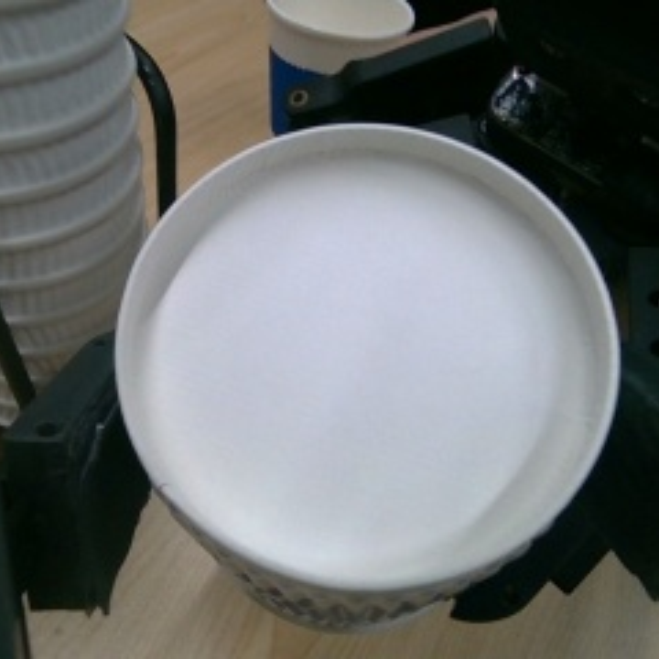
Planning a pinch grasp: is the white paper cup at (366, 344) narrower than the 0.1 metres finger gap?

yes

Tell me the distance from the viewpoint to the white paper cup at (366, 344). Give it in metres.

about 0.072 metres

